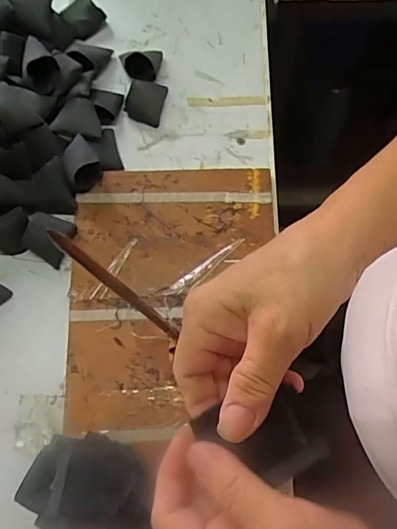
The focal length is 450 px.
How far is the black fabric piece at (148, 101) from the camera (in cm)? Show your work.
Edge pixels: (152, 81), (140, 124)
Real span ≈ 4.2 cm
Apparent span = √((152 - 140)² + (124 - 81)²) = 45 px
Depth = focal length × real span / apparent span = 450 × 4.2 / 45 = 42.0 cm
